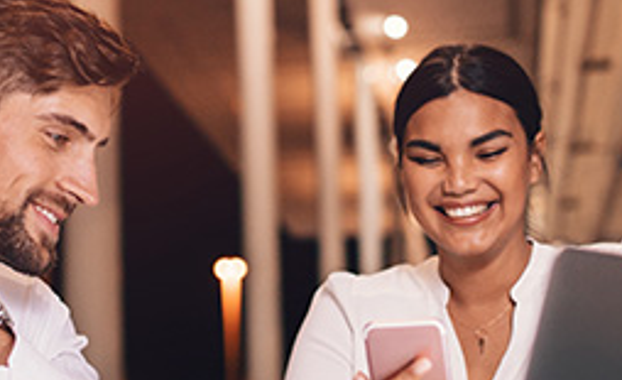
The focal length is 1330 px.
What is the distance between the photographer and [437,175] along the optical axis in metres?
2.11

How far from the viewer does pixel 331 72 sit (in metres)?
10.0

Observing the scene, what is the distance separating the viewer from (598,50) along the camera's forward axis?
9.03 m

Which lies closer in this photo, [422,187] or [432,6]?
[422,187]

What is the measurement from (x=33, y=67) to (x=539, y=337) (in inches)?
40.7

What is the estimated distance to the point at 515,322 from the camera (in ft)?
6.49

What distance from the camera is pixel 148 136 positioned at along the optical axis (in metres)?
10.4

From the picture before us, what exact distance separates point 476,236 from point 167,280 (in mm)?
10155

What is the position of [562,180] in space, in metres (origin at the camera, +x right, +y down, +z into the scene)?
(2.40, -0.09, 12.89)

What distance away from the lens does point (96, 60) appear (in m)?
1.78

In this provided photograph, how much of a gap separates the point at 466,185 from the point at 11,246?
73 centimetres

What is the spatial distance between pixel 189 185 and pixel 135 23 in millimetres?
1915

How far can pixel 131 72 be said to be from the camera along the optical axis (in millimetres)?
1876

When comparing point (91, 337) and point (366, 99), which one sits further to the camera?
point (366, 99)

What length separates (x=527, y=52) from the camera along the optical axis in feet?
37.8

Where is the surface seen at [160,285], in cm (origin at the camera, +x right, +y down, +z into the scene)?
(-137, 87, 1200)

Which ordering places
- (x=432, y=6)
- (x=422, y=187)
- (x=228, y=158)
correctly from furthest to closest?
(x=228, y=158)
(x=432, y=6)
(x=422, y=187)

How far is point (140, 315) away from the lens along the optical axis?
39.8ft

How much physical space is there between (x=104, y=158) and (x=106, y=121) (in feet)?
10.9

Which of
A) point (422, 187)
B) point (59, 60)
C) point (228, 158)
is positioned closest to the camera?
point (59, 60)

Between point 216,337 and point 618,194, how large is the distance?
4330 millimetres

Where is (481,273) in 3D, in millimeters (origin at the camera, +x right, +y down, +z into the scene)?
(266, 131, 2096)
